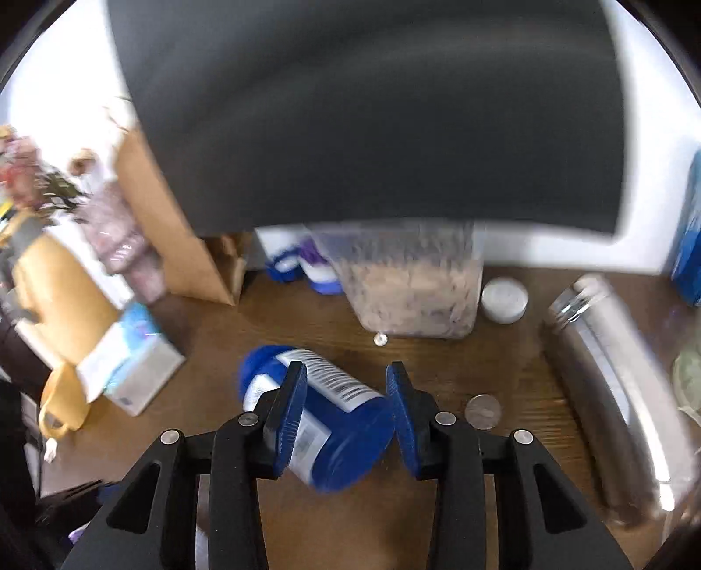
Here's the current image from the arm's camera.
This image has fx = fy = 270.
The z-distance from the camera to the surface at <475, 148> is 2.6 in.
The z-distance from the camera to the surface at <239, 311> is 11.7 in.
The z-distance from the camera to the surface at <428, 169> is 3.0 in.
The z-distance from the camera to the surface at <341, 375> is 5.4 in.
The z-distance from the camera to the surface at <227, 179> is 4.6 in.
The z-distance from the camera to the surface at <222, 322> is 11.5 in.
